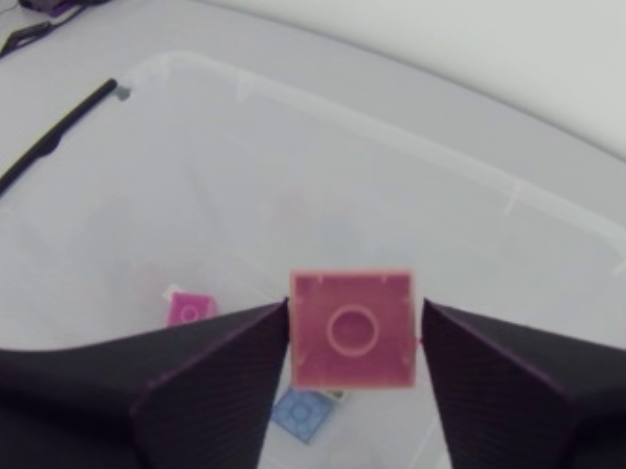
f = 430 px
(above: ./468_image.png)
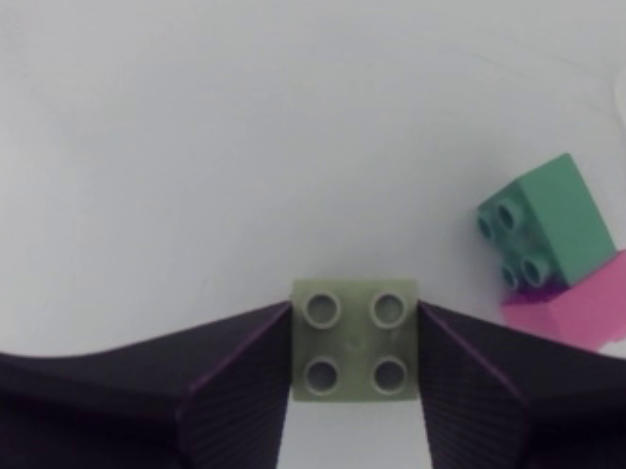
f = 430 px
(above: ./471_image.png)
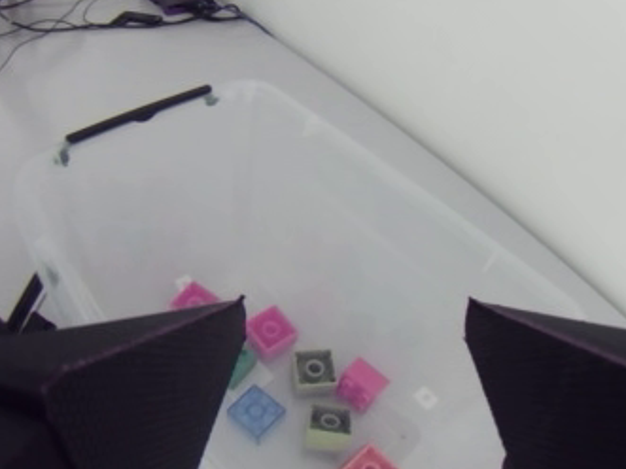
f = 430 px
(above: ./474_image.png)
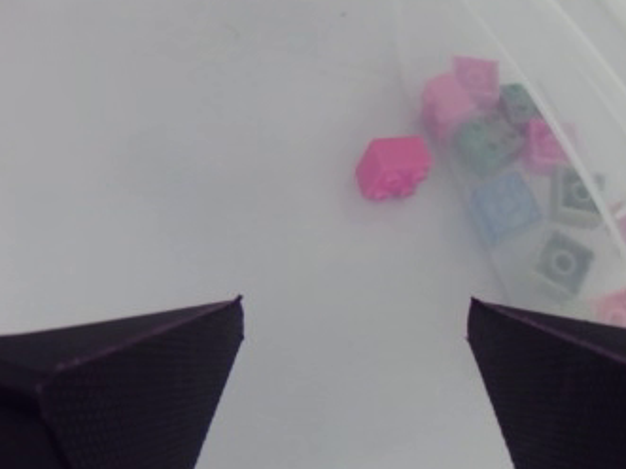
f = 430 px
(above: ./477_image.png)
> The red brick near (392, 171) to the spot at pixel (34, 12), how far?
11.7 inches.
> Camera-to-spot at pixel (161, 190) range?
8.5 inches.
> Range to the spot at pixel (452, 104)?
10.3 inches.
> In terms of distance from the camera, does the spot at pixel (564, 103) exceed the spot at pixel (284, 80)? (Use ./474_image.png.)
No.
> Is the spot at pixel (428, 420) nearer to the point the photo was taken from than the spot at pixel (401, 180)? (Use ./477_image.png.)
Yes.
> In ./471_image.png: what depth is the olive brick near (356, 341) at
3.9 inches.
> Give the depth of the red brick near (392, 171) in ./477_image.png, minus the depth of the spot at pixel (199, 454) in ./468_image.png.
5.7 inches.
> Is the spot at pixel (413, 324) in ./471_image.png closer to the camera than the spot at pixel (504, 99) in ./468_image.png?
Yes.
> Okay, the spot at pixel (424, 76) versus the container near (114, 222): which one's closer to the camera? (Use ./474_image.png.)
The container near (114, 222).
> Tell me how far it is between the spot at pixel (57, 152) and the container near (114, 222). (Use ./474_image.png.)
3.0 inches.
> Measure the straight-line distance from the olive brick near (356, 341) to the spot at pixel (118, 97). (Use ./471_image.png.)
4.6 inches.
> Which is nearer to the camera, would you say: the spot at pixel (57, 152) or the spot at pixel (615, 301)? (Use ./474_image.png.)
The spot at pixel (57, 152).
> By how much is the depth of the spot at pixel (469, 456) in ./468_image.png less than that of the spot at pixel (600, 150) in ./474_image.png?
11.6 inches.
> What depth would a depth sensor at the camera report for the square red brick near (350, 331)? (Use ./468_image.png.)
4.9 inches.
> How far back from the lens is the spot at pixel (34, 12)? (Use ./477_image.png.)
9.9 inches.
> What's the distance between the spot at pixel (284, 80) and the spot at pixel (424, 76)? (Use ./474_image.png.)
9.2 inches.
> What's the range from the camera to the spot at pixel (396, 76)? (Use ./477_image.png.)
11.4 inches.
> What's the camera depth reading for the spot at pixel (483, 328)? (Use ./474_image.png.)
3.7 inches.
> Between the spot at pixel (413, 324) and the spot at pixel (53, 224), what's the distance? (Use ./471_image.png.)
4.8 inches.
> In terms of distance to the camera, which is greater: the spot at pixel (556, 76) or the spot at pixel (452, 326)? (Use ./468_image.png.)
The spot at pixel (556, 76).
